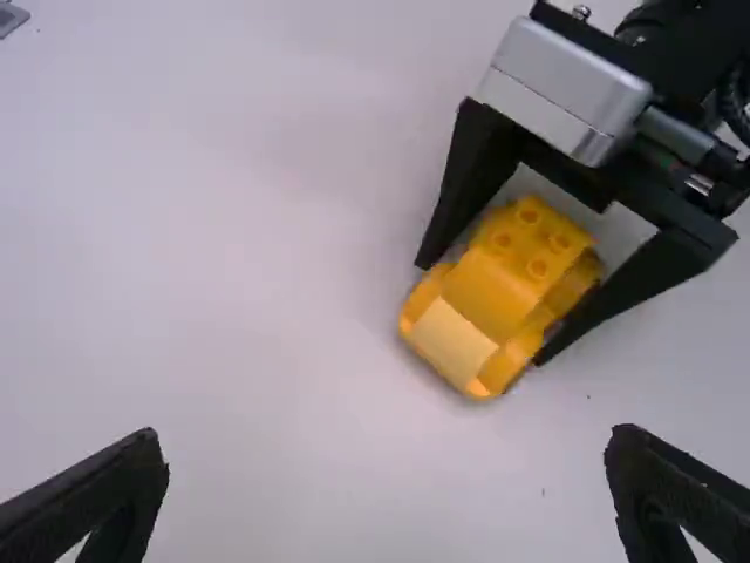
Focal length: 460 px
Which way is the yellow block assembly at [510, 283] from the fingertips, left or right, and how far? A rough figure will do.

50 mm to the right.

how far till the fingertips are even with the yellow block assembly at [510, 283]
A rough figure will do.

97 mm.

